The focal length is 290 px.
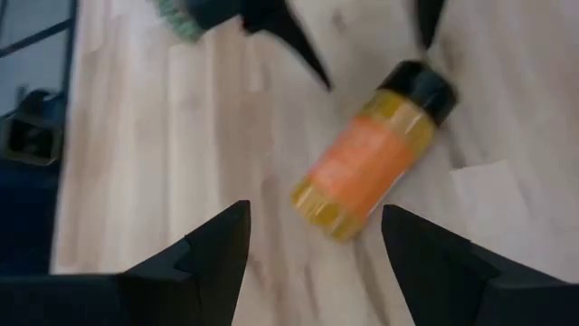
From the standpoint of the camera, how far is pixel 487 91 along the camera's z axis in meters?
0.191

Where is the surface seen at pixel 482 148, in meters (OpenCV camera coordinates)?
(0.121, -0.011, 0.184)

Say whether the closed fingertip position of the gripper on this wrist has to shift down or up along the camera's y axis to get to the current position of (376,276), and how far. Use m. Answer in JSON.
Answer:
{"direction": "down", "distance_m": 0.053}

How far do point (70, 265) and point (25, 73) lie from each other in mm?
272

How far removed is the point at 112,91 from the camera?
314 mm

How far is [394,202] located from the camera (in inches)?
7.65

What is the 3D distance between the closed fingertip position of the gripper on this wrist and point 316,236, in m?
0.102

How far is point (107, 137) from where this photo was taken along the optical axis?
30.0 centimetres

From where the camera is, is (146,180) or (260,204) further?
(146,180)

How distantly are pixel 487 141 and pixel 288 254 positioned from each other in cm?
15.0

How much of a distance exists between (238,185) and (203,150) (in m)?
0.049

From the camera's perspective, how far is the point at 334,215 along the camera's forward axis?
6.43 inches

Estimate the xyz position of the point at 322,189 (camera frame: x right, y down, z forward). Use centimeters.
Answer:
(1.8, 1.4, 16.6)

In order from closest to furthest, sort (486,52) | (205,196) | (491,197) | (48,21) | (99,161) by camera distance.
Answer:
(491,197)
(486,52)
(205,196)
(99,161)
(48,21)

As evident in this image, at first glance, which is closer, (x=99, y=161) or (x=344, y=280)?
(x=344, y=280)

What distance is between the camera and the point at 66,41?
1.199 ft

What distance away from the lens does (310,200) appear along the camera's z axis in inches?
6.61

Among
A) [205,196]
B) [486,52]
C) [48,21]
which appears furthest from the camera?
[48,21]

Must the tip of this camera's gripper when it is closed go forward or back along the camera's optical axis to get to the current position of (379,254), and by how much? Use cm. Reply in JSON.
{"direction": "forward", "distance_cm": 8.1}

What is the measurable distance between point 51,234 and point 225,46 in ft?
0.844

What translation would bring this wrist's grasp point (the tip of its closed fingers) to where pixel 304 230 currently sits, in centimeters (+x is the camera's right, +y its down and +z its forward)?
(-0.1, 2.8, 10.1)

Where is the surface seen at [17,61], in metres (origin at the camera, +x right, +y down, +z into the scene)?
(-0.367, -0.139, 0.392)

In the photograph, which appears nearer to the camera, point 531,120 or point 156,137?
point 531,120

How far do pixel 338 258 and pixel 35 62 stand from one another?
450 mm

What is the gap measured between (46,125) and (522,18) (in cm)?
42.7

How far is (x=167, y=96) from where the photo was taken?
0.936ft

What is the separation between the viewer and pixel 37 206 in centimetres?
30.7
